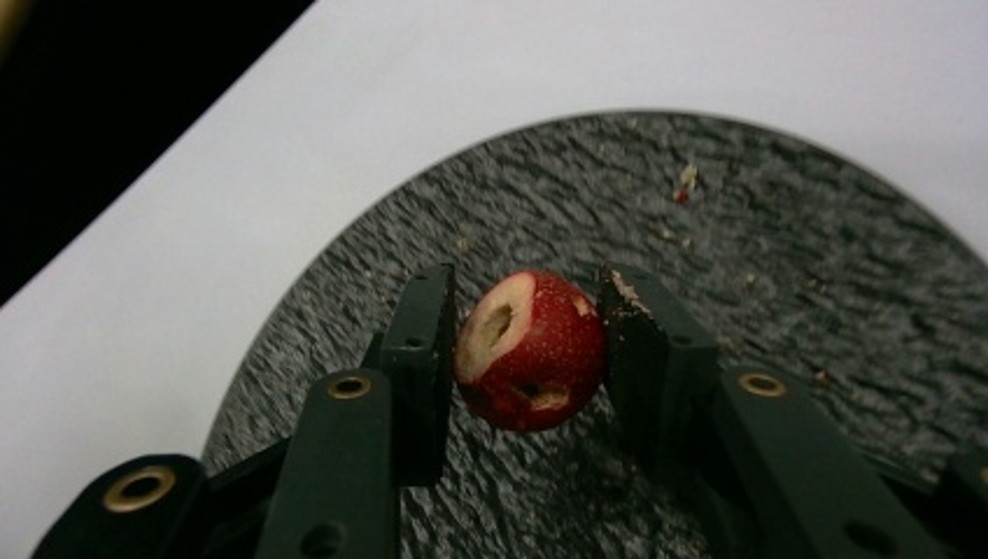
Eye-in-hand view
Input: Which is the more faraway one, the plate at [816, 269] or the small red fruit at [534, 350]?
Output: It's the plate.
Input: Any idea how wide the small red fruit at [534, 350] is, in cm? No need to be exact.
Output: About 3 centimeters, judging by the image.
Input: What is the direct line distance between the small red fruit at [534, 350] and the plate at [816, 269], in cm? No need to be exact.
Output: It's about 8 centimeters.
